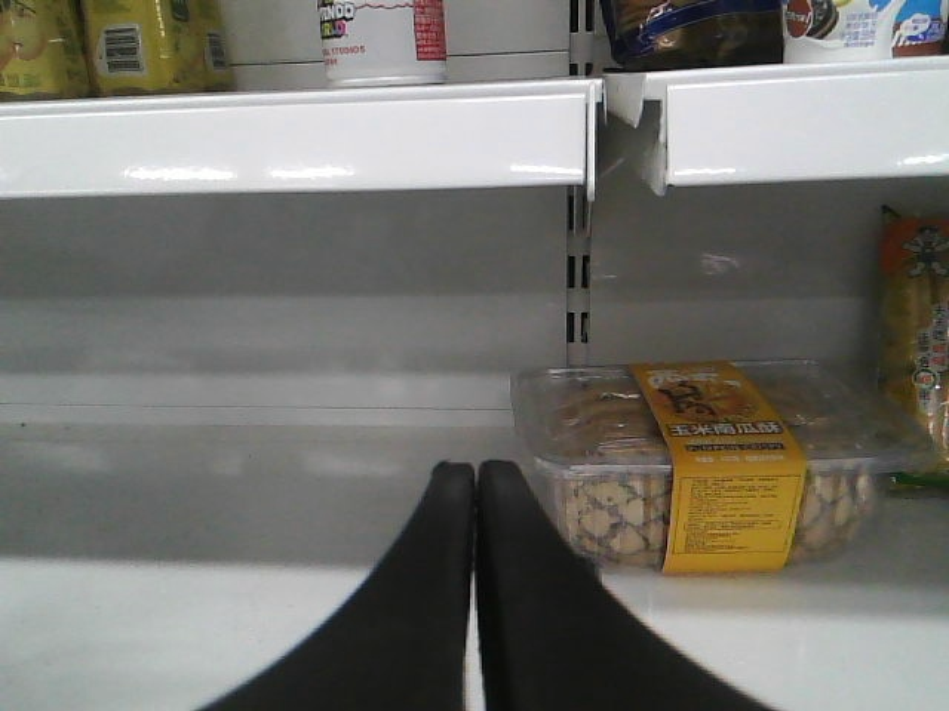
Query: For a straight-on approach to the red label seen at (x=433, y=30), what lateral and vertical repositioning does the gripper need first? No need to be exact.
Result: Roughly 1 cm left and 8 cm up.
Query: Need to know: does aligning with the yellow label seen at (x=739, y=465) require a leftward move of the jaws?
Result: No.
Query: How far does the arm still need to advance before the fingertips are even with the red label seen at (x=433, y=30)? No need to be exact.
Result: Still 23 cm.
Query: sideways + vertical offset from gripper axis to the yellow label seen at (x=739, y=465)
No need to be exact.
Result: Move the gripper 15 cm right and 15 cm down.
